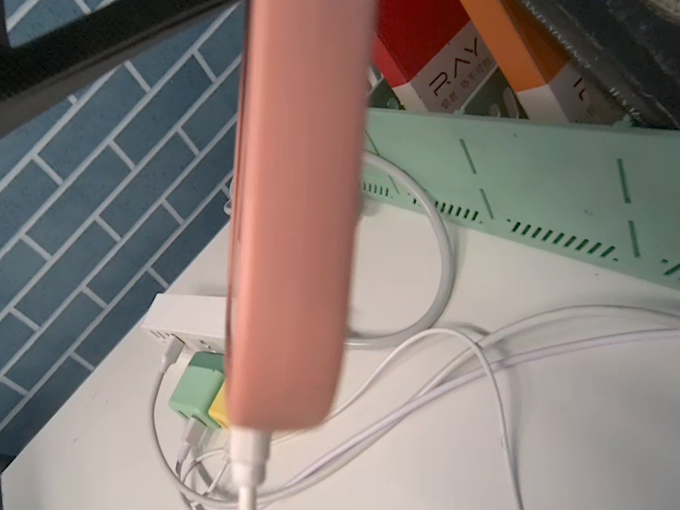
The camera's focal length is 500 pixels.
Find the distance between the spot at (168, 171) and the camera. I'd say 51.9 centimeters.
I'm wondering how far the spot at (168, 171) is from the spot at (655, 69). Straight line: 42.6 centimeters.
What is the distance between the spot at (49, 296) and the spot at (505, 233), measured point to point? approx 41.9 centimeters
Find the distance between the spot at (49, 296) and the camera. Approximately 46.8 centimeters.
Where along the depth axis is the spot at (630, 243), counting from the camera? Depth: 26.5 centimeters.
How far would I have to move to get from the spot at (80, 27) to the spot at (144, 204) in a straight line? About 45.0 centimeters, straight-line.
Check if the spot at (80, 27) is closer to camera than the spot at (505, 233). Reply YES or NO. YES.
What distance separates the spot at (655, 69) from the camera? Around 20.8 centimeters.
